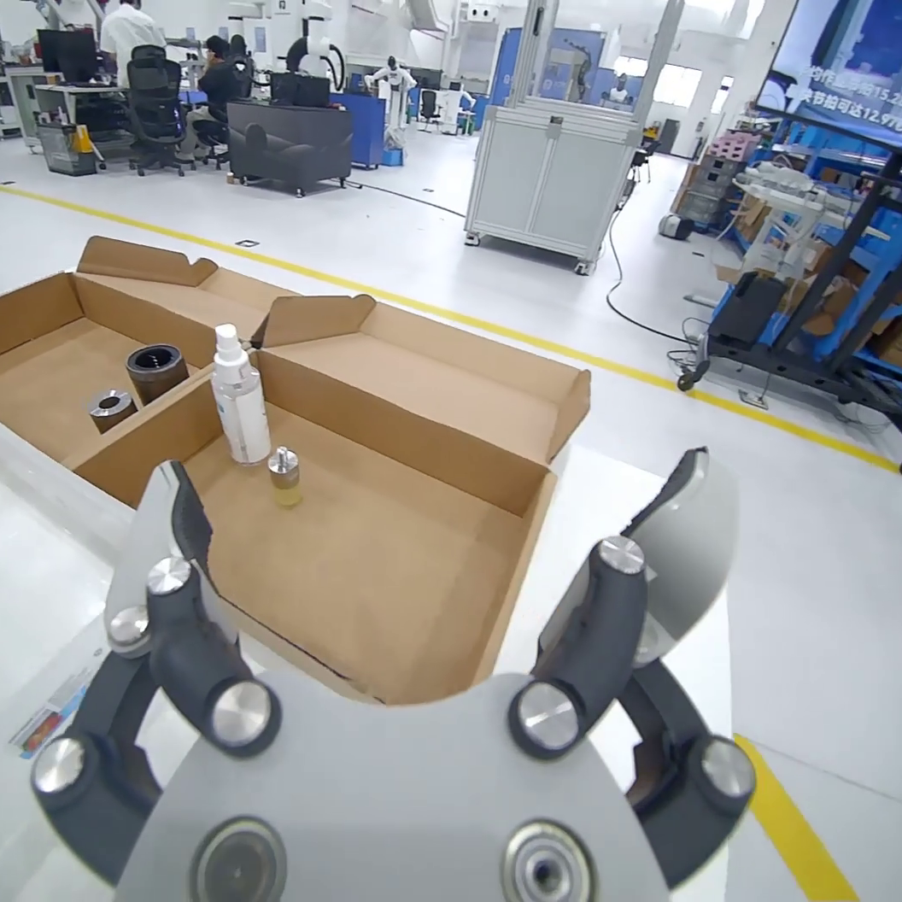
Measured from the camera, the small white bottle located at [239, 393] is 0.34 m away.
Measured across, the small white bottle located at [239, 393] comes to 0.04 m.
